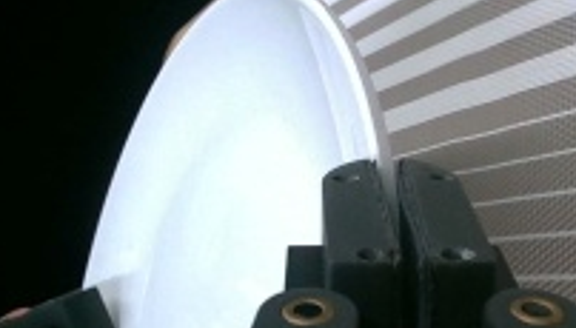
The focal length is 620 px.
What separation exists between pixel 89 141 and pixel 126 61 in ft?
0.582

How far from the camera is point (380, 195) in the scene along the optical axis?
3.63 inches

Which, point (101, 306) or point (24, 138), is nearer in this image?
point (101, 306)

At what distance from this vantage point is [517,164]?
198 mm

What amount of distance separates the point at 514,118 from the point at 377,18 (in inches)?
4.48

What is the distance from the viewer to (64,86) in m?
1.228

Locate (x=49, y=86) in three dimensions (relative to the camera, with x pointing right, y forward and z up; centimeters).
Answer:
(-45.0, 121.8, 14.6)

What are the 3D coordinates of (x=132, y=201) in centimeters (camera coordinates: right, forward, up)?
(-6.0, 24.7, -1.5)

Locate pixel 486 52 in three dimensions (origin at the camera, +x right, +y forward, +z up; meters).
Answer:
(0.073, 0.225, 0.041)

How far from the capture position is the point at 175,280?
0.235 m

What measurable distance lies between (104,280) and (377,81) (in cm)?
14.5

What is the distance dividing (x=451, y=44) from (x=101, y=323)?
0.174 metres

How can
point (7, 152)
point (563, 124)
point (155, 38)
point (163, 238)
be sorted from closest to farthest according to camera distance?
point (563, 124), point (163, 238), point (7, 152), point (155, 38)

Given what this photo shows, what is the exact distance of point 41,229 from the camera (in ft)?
3.989

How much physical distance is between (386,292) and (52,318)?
0.199 m

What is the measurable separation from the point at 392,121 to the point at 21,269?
1.102m

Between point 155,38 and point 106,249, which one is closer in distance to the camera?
point 106,249

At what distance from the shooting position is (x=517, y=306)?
0.222 ft

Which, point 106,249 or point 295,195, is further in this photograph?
point 106,249

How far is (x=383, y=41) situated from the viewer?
0.944 feet

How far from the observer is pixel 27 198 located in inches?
47.37

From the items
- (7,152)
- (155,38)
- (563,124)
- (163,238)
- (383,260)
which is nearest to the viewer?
(383,260)

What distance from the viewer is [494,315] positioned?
0.067 m
